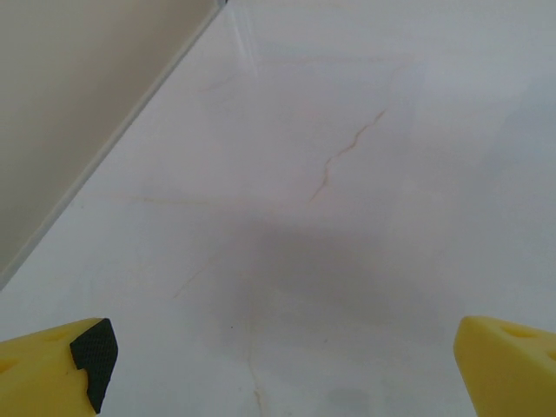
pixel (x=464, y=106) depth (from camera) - 251 mm.
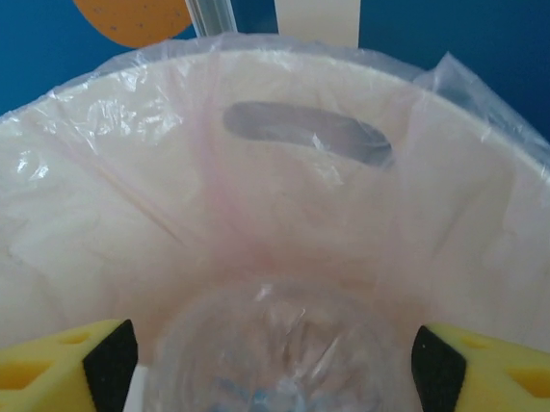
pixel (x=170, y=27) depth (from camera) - 430 mm.
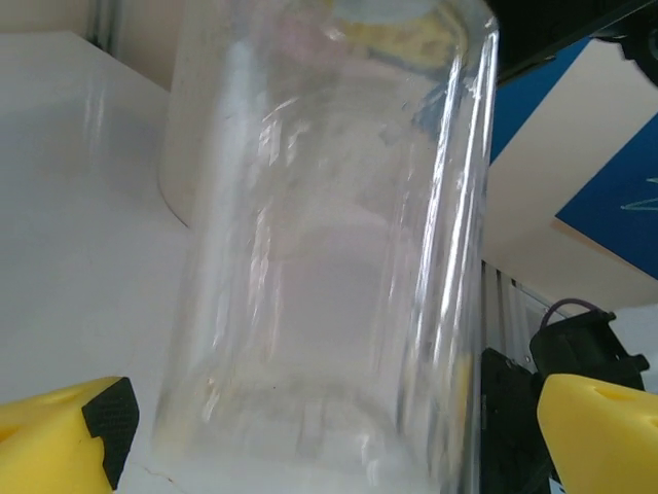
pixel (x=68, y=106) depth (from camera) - 484 mm.
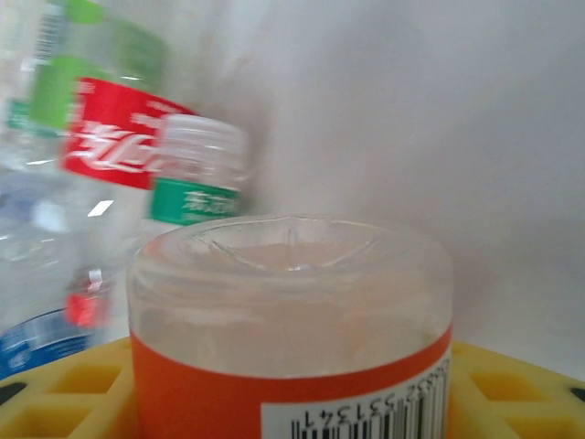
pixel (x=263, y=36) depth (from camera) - 190 mm.
